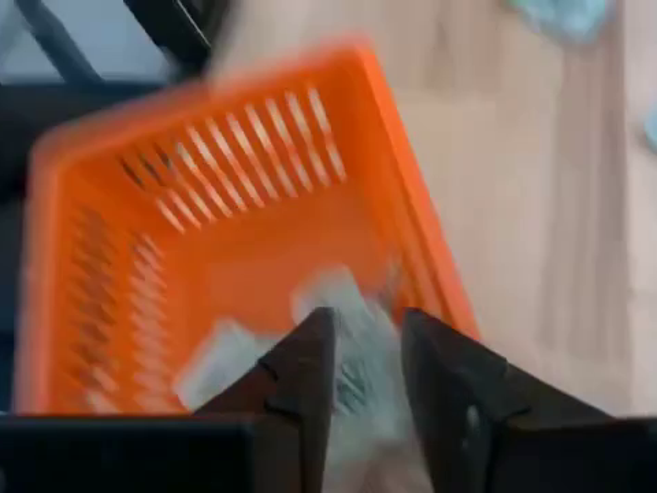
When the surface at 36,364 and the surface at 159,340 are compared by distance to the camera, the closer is the surface at 36,364.
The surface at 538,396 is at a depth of 6.4 centimetres.
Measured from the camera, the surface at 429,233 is 10.7 centimetres away.
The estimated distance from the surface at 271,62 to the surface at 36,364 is 16.3 centimetres.
